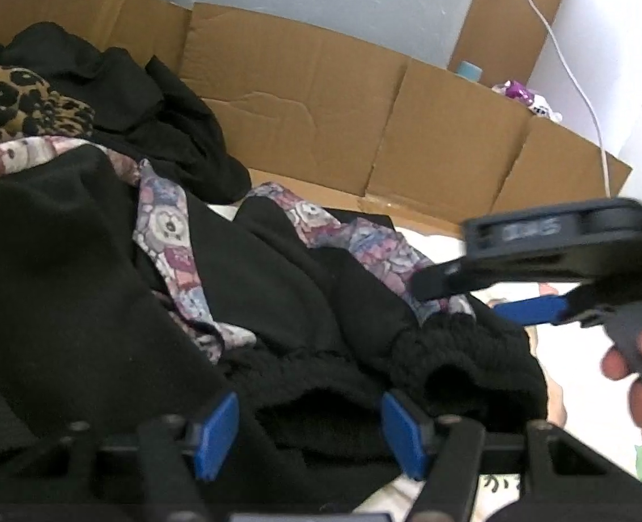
Check whether the camera can see a black garment. (Y/N) Y
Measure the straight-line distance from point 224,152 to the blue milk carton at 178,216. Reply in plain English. I can't tell, because I don't see any blue milk carton.
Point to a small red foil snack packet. The camera can't see the small red foil snack packet from here.
